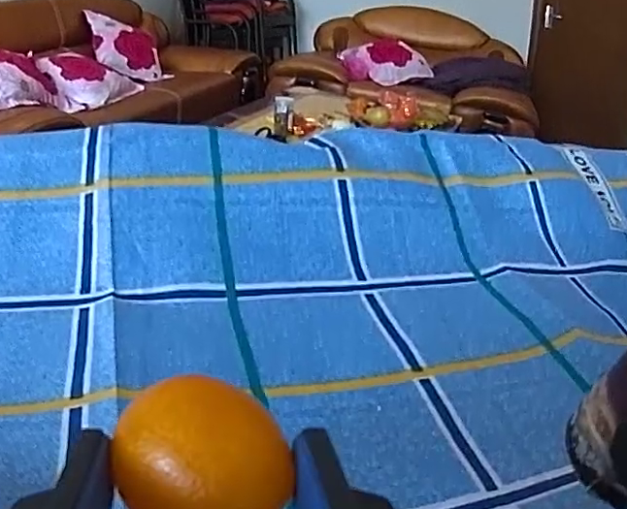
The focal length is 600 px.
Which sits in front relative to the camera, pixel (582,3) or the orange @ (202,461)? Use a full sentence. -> Weighing pixel (582,3) against the orange @ (202,461) for camera distance, the nearer is the orange @ (202,461).
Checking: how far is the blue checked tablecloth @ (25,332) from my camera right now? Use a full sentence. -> The camera's distance to the blue checked tablecloth @ (25,332) comes out to 264 mm.
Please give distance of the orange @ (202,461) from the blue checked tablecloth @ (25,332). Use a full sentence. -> The orange @ (202,461) and the blue checked tablecloth @ (25,332) are 200 mm apart.
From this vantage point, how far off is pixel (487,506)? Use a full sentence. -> The z-distance from the camera to pixel (487,506) is 202 mm.
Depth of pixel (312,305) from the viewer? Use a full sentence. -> The distance between the lens and pixel (312,305) is 315 mm.
